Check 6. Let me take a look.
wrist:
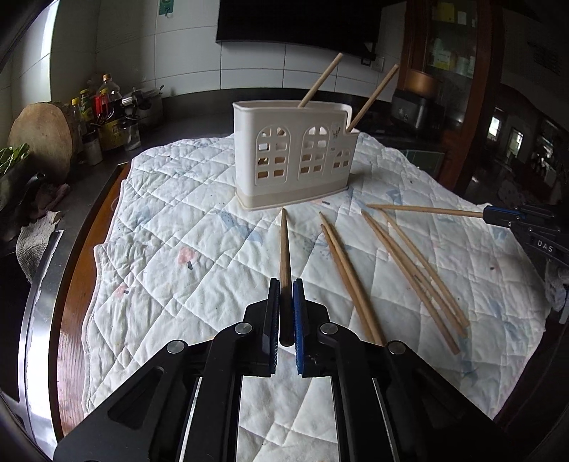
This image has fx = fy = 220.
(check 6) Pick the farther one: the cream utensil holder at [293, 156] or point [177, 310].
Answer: It would be the cream utensil holder at [293, 156].
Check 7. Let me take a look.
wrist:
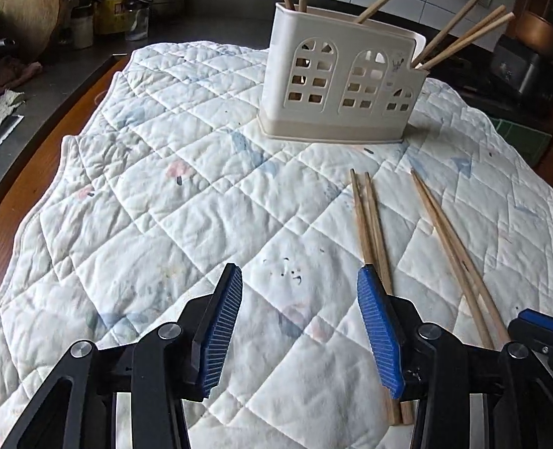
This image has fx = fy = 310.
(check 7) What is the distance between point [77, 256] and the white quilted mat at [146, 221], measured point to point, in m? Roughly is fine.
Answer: About 0.06 m, straight-line.
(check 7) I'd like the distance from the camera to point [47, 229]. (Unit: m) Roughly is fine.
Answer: I'd estimate 0.20 m.
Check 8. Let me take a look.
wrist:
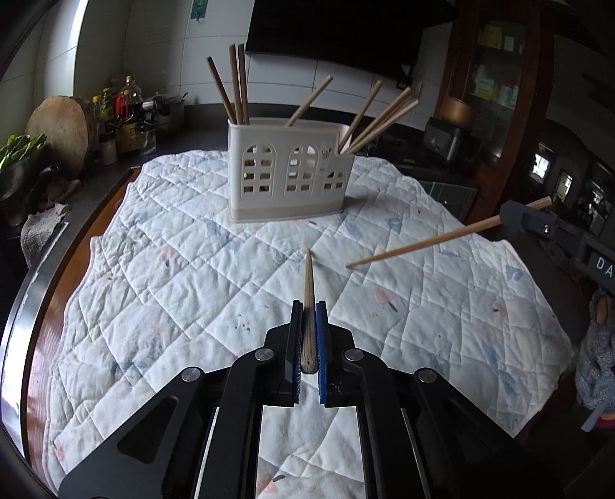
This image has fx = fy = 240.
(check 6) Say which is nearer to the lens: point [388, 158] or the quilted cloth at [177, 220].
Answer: The quilted cloth at [177, 220] is nearer.
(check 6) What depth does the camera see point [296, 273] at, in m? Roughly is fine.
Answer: Point [296, 273] sits about 0.23 m away.
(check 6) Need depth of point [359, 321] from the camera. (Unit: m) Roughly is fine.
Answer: Somewhere near 0.19 m.
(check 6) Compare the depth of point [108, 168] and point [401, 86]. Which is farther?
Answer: Point [401, 86], I'd say.
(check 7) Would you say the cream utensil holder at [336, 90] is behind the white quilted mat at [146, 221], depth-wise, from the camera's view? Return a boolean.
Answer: True
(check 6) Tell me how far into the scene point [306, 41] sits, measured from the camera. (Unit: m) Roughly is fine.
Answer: Its depth is about 0.79 m.
